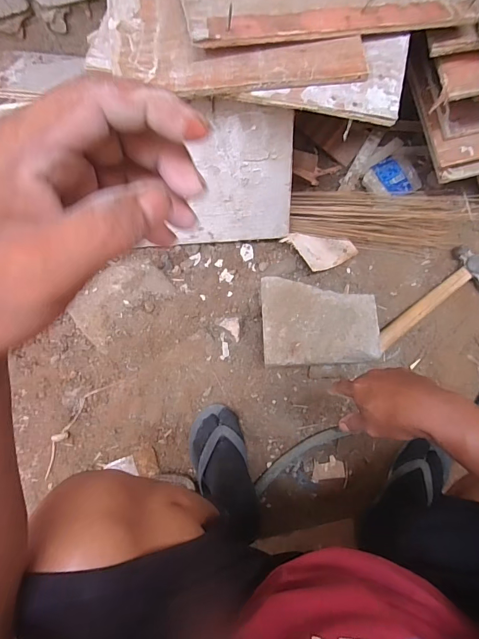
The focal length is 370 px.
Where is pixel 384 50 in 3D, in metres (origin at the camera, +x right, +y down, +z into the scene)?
(0.200, -0.370, 0.516)

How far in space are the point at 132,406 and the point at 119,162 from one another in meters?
0.66

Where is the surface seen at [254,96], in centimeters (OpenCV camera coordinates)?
(2.1, -29.6, 50.4)

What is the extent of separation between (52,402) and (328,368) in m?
0.57

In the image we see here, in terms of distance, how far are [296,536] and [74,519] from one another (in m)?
0.56

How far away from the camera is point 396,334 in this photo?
74.2 centimetres

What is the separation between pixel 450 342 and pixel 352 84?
529mm

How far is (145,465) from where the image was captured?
0.74 metres

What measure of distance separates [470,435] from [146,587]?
1.989ft

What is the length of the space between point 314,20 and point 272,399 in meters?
0.61

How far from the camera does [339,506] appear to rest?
721 mm

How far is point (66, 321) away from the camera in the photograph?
31.59 inches

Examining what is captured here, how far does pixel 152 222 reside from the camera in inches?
5.86

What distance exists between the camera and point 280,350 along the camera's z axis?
26.10 inches

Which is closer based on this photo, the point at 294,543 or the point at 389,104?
the point at 389,104

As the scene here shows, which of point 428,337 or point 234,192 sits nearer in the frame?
point 234,192

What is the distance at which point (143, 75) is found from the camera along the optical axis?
1.641 ft

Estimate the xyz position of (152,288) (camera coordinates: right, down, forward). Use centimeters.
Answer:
(-18.6, -6.6, 80.3)

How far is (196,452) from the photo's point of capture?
73.5cm

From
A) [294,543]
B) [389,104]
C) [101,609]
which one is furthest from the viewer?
[294,543]

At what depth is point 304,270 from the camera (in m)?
0.80

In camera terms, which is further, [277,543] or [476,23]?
[277,543]

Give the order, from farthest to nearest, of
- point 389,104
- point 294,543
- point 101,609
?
point 294,543 > point 101,609 > point 389,104
